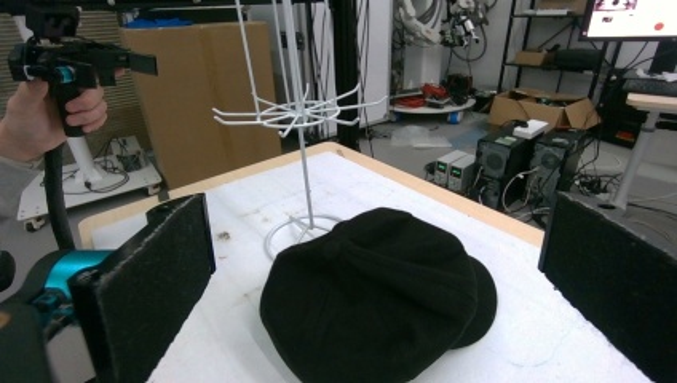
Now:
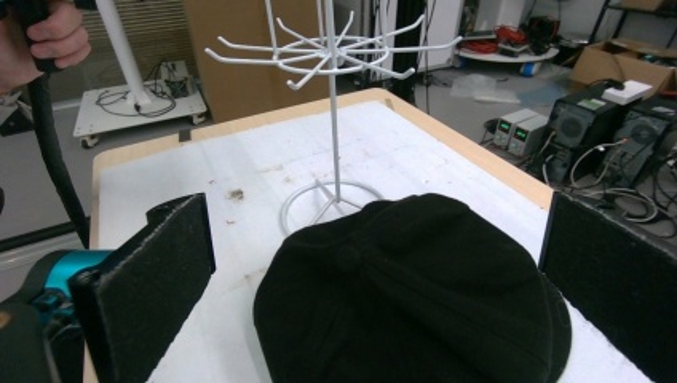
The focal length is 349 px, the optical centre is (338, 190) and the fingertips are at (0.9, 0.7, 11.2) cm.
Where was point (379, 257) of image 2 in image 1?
[353, 246]
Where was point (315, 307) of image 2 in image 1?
[310, 293]
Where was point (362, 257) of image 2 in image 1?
[341, 247]
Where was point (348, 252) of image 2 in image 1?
[331, 245]
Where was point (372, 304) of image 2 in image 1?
[352, 280]
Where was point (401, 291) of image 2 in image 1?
[371, 266]
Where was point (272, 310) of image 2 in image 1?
[275, 305]
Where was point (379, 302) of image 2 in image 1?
[357, 278]
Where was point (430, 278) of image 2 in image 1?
[390, 256]
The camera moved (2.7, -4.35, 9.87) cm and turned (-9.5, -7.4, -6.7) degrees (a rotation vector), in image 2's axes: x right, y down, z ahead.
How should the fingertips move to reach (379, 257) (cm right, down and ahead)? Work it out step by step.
Same point in image 1: (353, 246)
Lens distortion: small
Without the rotation = (353, 246) rotated by (9.5, 7.4, 6.7) degrees = (395, 192)
Disparity in y = 192 - 257 = -65 px
Pixels from centre = 192 - 190 = 2 px
Depth = (focal length · move down - pixels from centre · move ahead) / disparity = (349 · (-4.35) - 2 · 9.87) / (-65) = (-1518.15 - 19.74) / (-65) = -1537.89 / (-65) = 23.7 cm
Right of the camera = (x - centre x) · depth / focal length = (379 - 338) · 23.7 / 349 = 2.8 cm
Down from the camera = (y - centre y) · depth / focal length = (257 - 190) · 23.7 / 349 = 4.5 cm
From the fingertips = (right, down, depth) - fingertips = (2.8, 4.5, 23.7) - (0.9, 0.7, 11.2) = (1.9, 3.8, 12.5) cm
Between the fingers? no
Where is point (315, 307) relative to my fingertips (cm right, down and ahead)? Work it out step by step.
Same point in image 1: (310, 293)
Lens distortion: small
Without the rotation = (310, 293) rotated by (9.5, 7.4, 6.7) degrees = (347, 231)
Disparity in y = 231 - 307 = -76 px
Pixels from centre = 231 - 190 = 41 px
Depth = (focal length · move down - pixels from centre · move ahead) / disparity = (349 · (-4.35) - 41 · 9.87) / (-76) = (-1518.15 - 404.67) / (-76) = -1922.82 / (-76) = 25.3 cm
Right of the camera = (x - centre x) · depth / focal length = (315 - 338) · 25.3 / 349 = -1.7 cm
Down from the camera = (y - centre y) · depth / focal length = (307 - 190) · 25.3 / 349 = 8.5 cm
From the fingertips = (right, down, depth) - fingertips = (-1.7, 8.5, 25.3) - (0.9, 0.7, 11.2) = (-2.6, 7.8, 14.1) cm
Between the fingers? no
